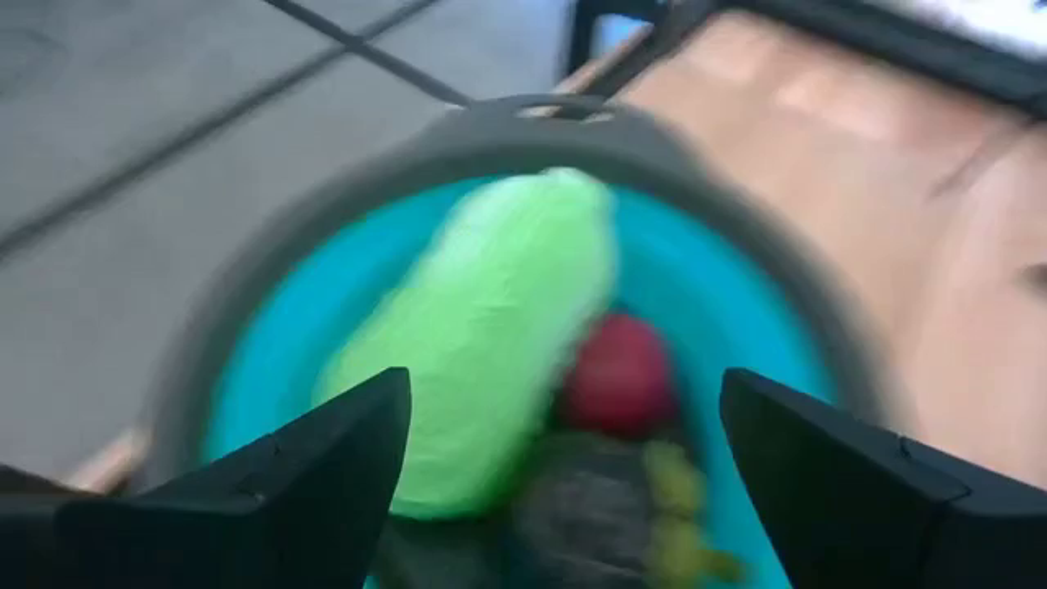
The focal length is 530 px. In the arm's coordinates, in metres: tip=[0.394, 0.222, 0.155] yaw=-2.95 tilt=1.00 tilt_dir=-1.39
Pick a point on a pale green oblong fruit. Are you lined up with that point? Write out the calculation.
Pale green oblong fruit: at (483, 319)
Where the gripper would land if lowered vertically: (562, 464)
Gap right in the image ~ -0.022 m
Gap up in the image ~ 0.035 m
Image right, in the arm's axes = (cos(yaw), sin(yaw)) = (cos(-2.95), sin(-2.95)) = (-0.982, -0.190)
Image up, in the arm's axes = (-sin(yaw), cos(yaw)) = (0.190, -0.982)
Move = gap right * image right + gap up * image up = -0.022 * (-0.982, -0.190) + 0.035 * (0.190, -0.982) = (0.028, -0.030) m
Goal = tip + move = (0.394, 0.222) + (0.028, -0.030) = (0.422, 0.192) m
Distance to move = sqrt(0.028**2 + (-0.030)**2) = 0.041 m
Lined up (within 0.02 m)? 0.041 >= 0.02, so no
